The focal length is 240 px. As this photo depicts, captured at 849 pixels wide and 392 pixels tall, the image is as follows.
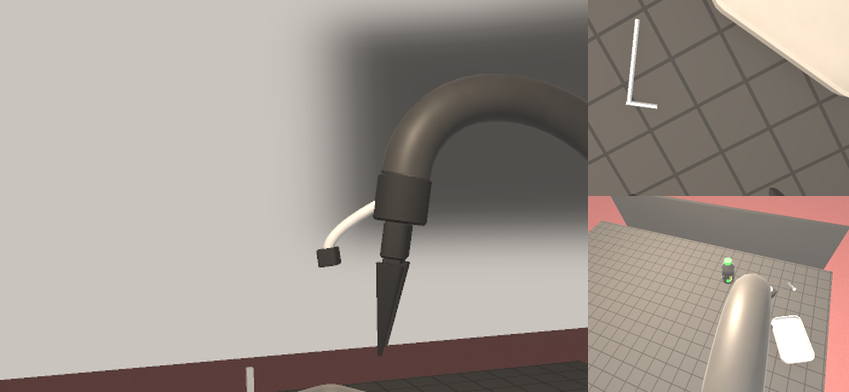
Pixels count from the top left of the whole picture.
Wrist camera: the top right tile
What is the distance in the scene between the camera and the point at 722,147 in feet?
0.762

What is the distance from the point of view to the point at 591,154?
0.716 ft

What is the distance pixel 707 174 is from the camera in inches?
9.24

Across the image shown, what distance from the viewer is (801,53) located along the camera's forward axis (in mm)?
224

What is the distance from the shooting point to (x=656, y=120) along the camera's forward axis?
0.724 feet

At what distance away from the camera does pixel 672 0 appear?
20.7 cm
